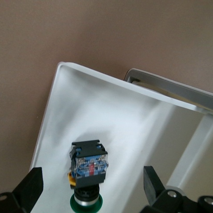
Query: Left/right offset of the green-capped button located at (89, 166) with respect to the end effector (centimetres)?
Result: 0.5 left
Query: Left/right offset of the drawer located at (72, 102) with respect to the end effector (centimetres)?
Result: 2.2 left
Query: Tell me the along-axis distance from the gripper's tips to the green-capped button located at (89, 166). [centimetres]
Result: 1.9
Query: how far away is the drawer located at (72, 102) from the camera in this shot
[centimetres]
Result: 17.9
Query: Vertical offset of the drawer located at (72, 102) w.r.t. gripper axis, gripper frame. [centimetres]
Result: 6.3 up
